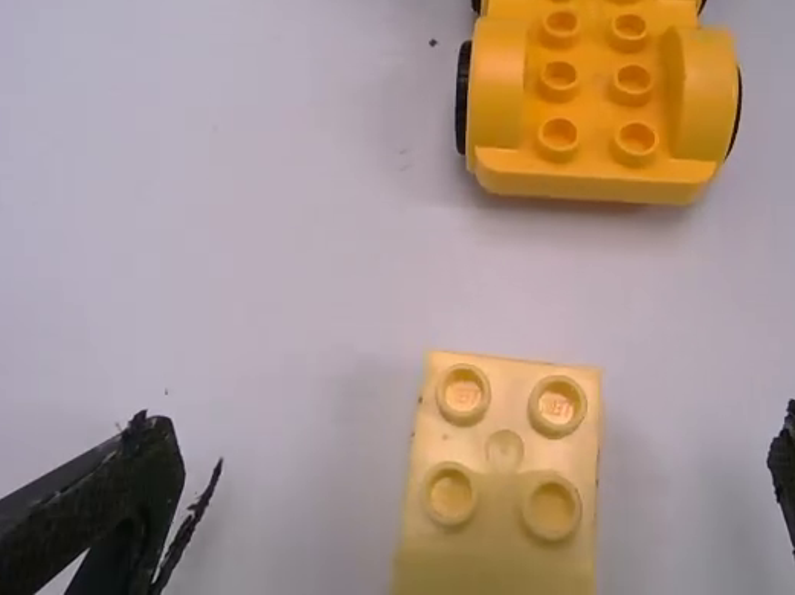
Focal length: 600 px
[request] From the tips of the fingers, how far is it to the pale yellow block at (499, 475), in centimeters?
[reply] Around 0.9 cm.
